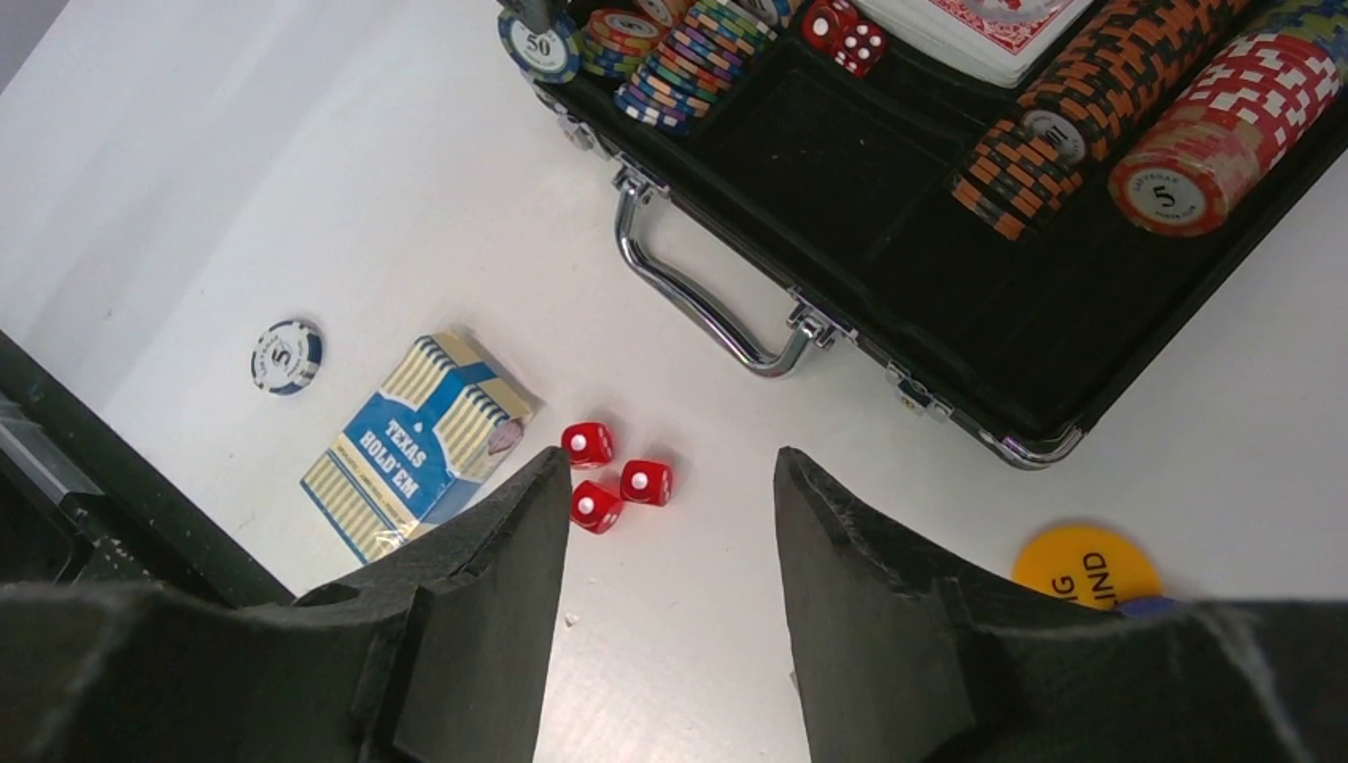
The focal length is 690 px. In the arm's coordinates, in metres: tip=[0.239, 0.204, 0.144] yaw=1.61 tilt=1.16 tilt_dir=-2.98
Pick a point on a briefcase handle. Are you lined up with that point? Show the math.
Briefcase handle: at (770, 364)
Where the gripper would land, going straight down: (769, 504)
Error right in the image ≈ 0.003 m
Error up in the image ≈ 0.057 m
Image right, in the arm's axes = (cos(yaw), sin(yaw)) = (cos(1.61), sin(1.61)) = (-0.039, 0.999)
Image up, in the arm's axes = (-sin(yaw), cos(yaw)) = (-0.999, -0.039)
Move = error right × image right + error up × image up = 0.003 × (-0.039, 0.999) + 0.057 × (-0.999, -0.039) = (-0.057, 0.001) m
Target = tip + move = (0.239, 0.204) + (-0.057, 0.001) = (0.182, 0.205) m
Distance to move = √((-0.057)² + 0.001²) = 0.057 m
Lined up (within 0.02 m)? 0.057 ≥ 0.02, so no
